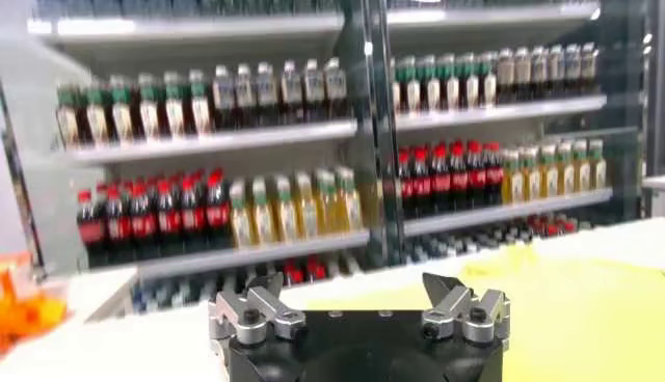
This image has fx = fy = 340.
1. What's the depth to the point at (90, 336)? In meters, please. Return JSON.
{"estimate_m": 0.40}
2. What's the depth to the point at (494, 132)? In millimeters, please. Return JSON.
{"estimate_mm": 1178}
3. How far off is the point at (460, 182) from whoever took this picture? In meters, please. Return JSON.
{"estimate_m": 0.90}
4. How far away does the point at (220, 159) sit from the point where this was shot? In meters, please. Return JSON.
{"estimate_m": 1.00}
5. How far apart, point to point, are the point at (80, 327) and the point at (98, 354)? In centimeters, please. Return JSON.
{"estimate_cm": 8}
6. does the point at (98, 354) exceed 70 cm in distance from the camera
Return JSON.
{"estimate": false}
